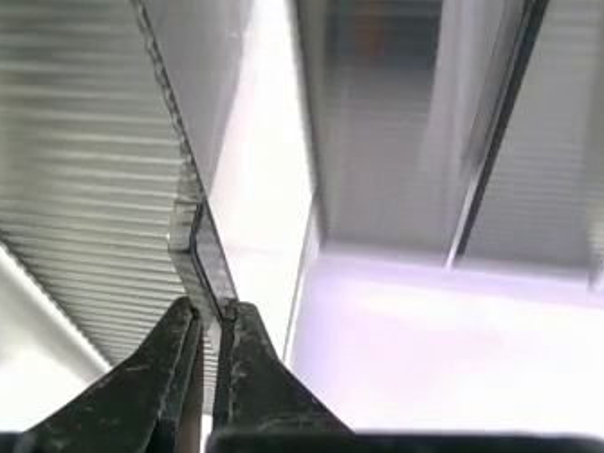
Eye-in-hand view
Tell me whether the jaws would still fall short of the point at column 435, row 33 once pushed 3 cm along their axis. Yes
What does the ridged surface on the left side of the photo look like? Grey with parallel lines
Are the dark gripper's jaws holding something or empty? The jaws are closed on the edge of a grey piece.
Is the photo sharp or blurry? Mostly blurry
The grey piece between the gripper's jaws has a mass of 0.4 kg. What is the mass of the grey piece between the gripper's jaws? 0.4 kg
